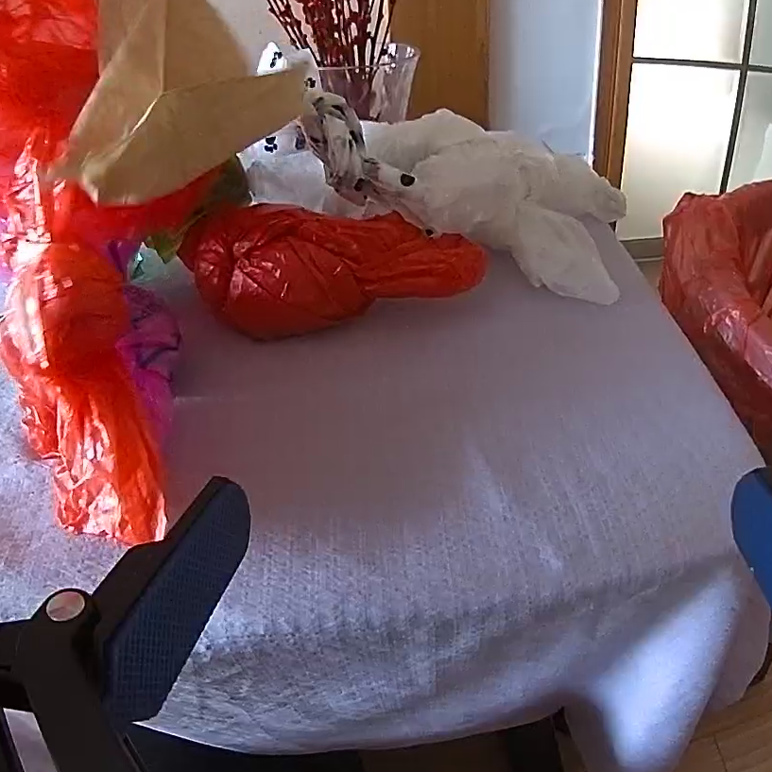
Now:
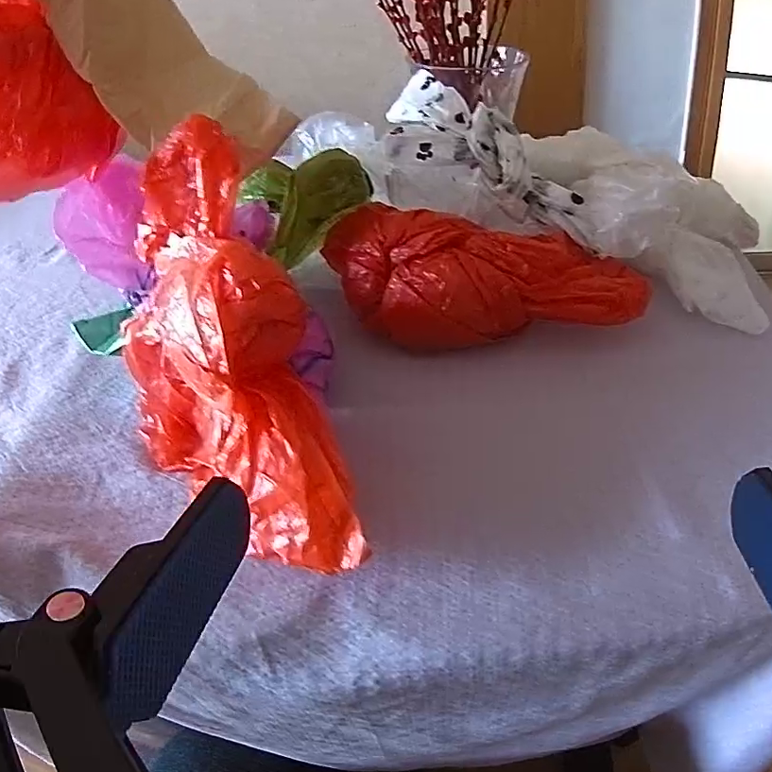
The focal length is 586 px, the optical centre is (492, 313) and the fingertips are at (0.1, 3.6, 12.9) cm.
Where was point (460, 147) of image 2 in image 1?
[299, 138]
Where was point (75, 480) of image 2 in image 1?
out of view
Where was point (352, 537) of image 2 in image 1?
[159, 514]
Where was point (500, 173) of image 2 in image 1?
[330, 161]
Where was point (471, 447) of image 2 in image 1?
[303, 425]
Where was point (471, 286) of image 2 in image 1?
[305, 271]
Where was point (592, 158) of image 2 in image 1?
[439, 139]
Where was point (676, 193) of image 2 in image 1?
[517, 168]
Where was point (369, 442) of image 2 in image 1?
[209, 426]
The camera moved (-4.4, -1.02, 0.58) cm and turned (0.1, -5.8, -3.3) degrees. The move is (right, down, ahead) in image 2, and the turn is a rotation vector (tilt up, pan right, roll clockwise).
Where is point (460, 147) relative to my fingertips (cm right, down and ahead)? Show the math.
In image 1: (299, 138)
Lens distortion: too large to triangulate
Depth ≈ 27.7 cm
Right of the camera ≈ -1.5 cm
Down from the camera ≈ -8.0 cm
From the fingertips = (right, down, depth) − fingertips = (-1.5, -8.0, 27.7) − (0.1, 3.6, 12.9) = (-1.6, -11.6, 14.8) cm
If I closed now, would that point be between the fingertips? no
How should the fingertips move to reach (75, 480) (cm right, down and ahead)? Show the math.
In image 1: out of view, so can't triangulate
Depth ≈ 18.2 cm
Right of the camera ≈ -16.6 cm
Down from the camera ≈ 6.7 cm
From the fingertips = (right, down, depth) − fingertips = (-16.6, 6.7, 18.2) − (0.1, 3.6, 12.9) = (-16.7, 3.1, 5.3) cm
If I closed now, would that point be between the fingertips? no
